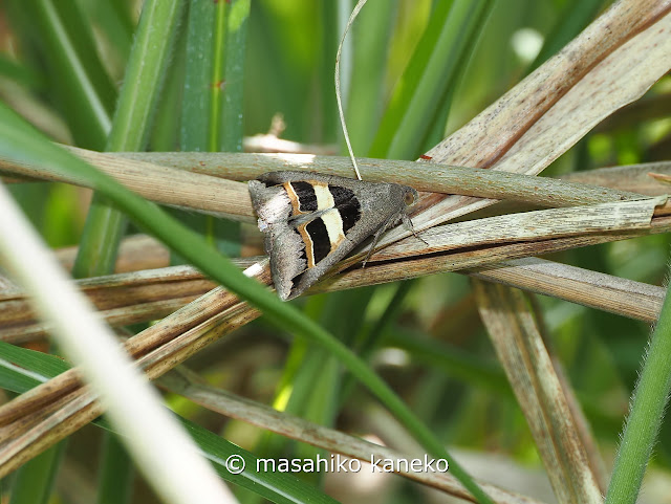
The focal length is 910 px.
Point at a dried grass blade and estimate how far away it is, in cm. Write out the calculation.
Location: (527, 227)
Opposite edges: (370, 259), (664, 202)
Size in pixels = sqrt((664 - 370)**2 + (259 - 202)**2) = 299 px
Actual size ~ 3.7 cm
Distance from the camera = focal length * actual size / size in pixels = 910 * 3.7 / 299 = 11.3 cm
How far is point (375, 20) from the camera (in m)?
0.140
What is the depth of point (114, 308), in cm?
12.2
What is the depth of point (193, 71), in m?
0.130
